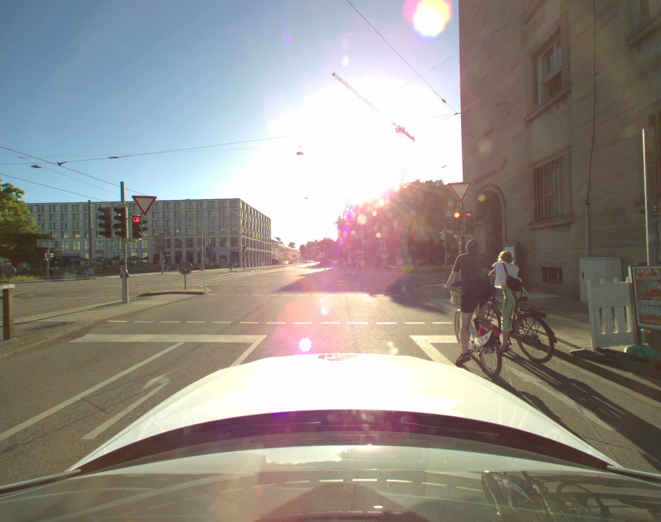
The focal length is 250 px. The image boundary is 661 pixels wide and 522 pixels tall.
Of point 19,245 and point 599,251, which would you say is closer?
point 599,251

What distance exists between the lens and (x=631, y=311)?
3.64 m

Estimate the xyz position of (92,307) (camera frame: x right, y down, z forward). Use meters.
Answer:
(-8.43, 1.64, 8.61)

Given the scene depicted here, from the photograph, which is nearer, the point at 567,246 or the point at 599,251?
the point at 599,251

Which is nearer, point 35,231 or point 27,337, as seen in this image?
point 27,337

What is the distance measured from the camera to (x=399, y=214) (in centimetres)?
4504

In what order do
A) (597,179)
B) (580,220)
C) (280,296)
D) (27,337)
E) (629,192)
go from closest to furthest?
(27,337) < (629,192) < (597,179) < (580,220) < (280,296)

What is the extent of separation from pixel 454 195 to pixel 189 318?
29.6 ft

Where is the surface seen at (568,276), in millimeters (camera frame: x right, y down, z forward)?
(7543, 557, 7998)

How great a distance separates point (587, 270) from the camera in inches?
277

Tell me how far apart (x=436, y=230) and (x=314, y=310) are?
41959mm

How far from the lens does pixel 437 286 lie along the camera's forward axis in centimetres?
1383

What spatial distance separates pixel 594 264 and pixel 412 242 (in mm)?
43227

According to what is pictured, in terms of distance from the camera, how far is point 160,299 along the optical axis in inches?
388

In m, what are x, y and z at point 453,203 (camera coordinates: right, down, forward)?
(20.16, -9.46, 42.11)

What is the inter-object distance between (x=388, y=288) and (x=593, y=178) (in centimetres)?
896

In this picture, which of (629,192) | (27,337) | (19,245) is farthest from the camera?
(19,245)

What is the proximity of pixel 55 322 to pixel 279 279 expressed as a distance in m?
14.0

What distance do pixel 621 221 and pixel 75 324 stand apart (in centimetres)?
1405

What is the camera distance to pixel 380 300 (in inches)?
385

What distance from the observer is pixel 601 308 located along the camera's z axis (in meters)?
3.67

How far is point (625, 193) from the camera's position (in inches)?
250

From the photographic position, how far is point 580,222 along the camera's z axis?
24.8 feet
